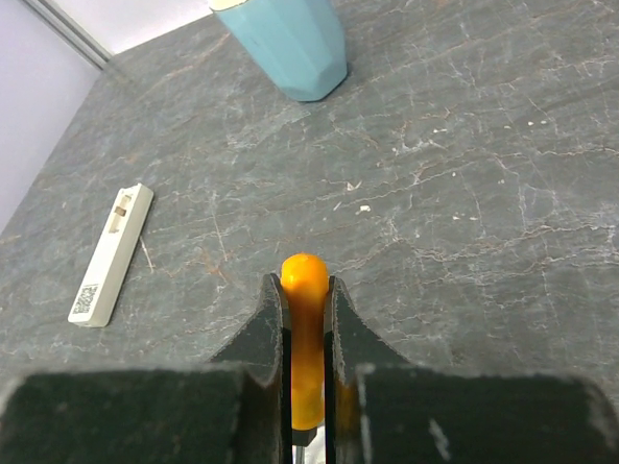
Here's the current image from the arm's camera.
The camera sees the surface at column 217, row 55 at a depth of 53.0 cm.
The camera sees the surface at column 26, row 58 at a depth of 70.8 cm.
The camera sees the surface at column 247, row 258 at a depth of 32.2 cm.
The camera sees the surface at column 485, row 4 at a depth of 32.6 cm.
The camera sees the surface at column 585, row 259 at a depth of 20.1 cm.
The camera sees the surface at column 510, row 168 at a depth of 24.6 cm.
